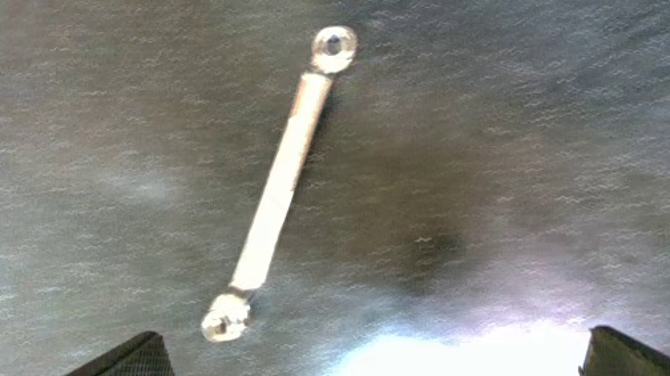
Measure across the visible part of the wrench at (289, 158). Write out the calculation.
Actual size ≈ 20.6 cm
Opposite edges: (217, 340), (342, 27)
Apparent size = √((342 − 217)² + (340 − 27)²) = 337 px
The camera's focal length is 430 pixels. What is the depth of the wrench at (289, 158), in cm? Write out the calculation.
Depth = focal length × actual size / apparent size = 430 × 20.6 / 337 = 26.3 cm
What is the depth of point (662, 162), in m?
0.229
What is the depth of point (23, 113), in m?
0.302
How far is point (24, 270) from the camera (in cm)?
28.6
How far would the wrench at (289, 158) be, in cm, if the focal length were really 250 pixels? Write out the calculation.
Depth = focal length × actual size / apparent size = 250 × 20.6 / 337 = 15.3 cm
